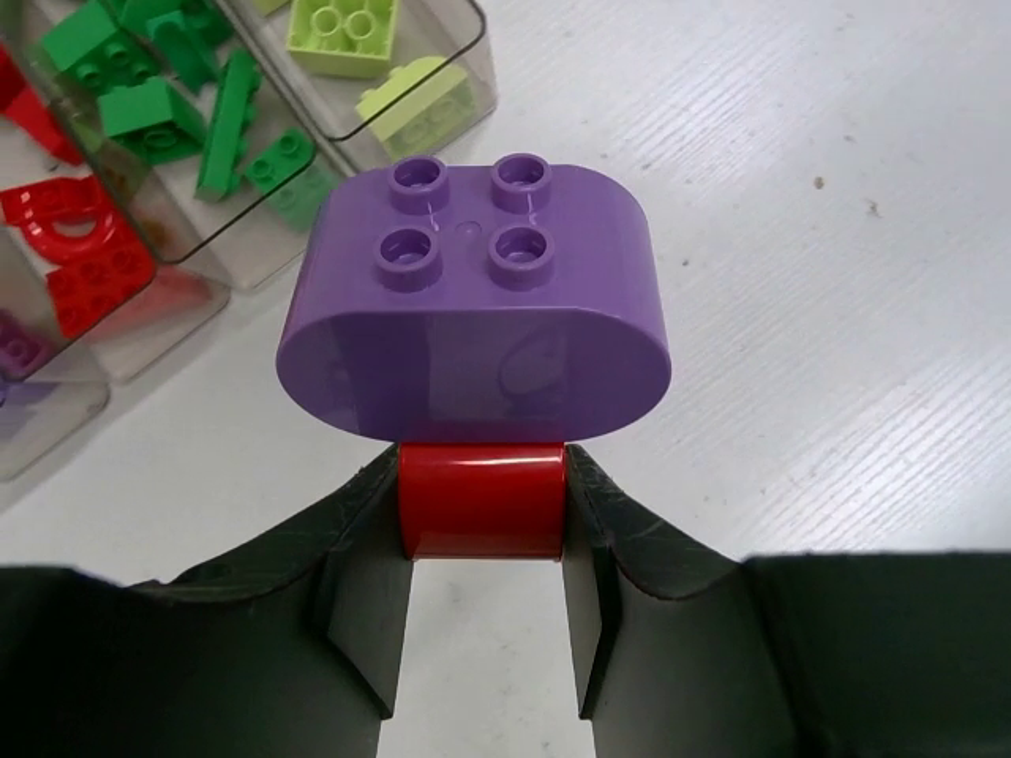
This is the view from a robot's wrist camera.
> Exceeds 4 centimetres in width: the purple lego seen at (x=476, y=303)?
yep
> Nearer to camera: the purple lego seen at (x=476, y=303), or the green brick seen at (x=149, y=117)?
the purple lego
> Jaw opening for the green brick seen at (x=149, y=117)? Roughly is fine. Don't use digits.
four centimetres
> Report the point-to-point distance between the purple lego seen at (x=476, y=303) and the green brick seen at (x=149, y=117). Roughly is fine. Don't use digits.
twenty-six centimetres
